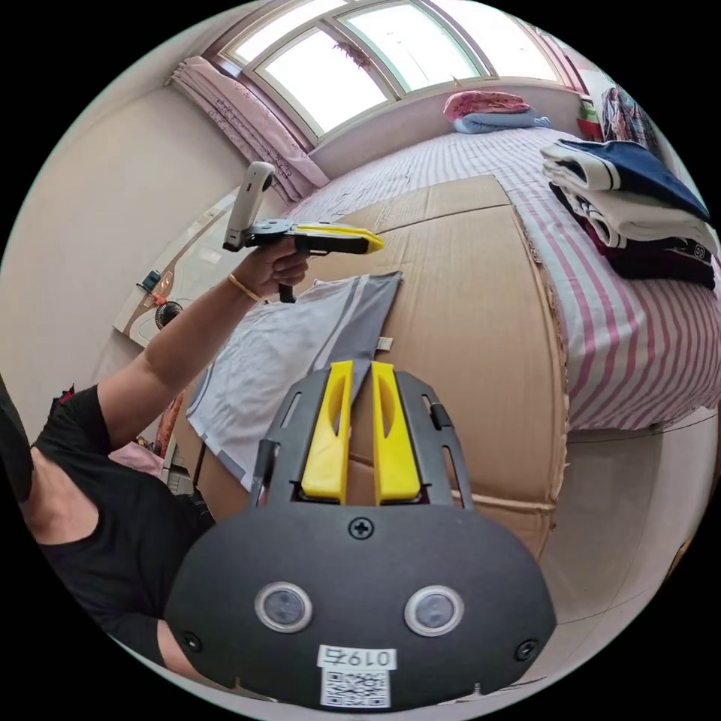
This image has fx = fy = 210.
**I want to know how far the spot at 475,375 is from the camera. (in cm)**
around 20.7 centimetres

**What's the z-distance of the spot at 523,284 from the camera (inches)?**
around 8.7 inches

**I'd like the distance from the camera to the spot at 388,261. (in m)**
around 0.401 metres

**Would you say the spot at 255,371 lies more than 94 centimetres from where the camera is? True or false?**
false

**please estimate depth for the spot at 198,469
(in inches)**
around 17.6 inches

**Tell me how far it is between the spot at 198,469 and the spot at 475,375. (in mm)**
around 686 millimetres

